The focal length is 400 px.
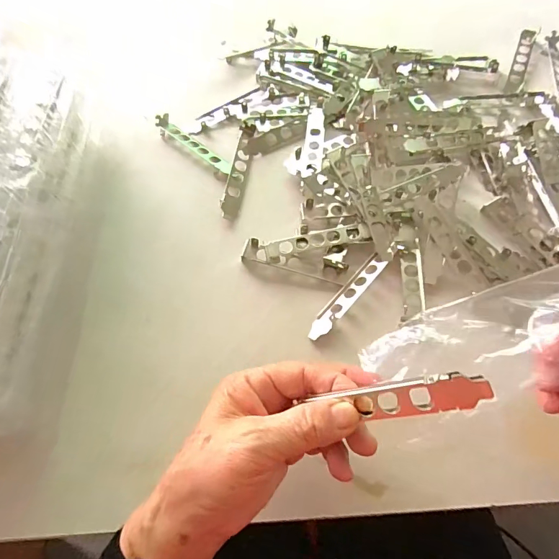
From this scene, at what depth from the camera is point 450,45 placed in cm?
50.1

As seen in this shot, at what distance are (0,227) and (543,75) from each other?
57.2 cm

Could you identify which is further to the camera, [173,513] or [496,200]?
[496,200]

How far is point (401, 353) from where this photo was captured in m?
0.258

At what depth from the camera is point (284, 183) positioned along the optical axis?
1.411 feet

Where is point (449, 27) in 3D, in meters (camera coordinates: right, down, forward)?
(0.223, -0.329, 0.527)

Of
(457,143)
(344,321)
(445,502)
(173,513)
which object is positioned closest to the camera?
(173,513)

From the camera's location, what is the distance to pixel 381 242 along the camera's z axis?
1.213ft

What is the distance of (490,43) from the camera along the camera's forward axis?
0.498 m

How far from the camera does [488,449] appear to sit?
309 mm

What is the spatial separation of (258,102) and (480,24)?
1.042 ft

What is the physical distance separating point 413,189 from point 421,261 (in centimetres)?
7.4

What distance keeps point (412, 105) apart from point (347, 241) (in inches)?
7.65

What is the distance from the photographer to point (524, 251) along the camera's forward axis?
1.239 ft

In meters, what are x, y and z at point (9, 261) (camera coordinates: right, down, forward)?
(-0.196, -0.013, 0.292)

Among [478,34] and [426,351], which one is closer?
[426,351]

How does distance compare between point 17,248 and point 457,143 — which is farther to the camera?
point 457,143

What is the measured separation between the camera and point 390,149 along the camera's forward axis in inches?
16.82

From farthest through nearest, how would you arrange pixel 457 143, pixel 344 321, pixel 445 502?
pixel 457 143
pixel 344 321
pixel 445 502

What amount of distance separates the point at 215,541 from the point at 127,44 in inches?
20.55

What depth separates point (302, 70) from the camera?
48.8cm

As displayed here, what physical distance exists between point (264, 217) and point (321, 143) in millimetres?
102

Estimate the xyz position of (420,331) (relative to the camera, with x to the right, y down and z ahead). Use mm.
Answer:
(90, 33, 257)
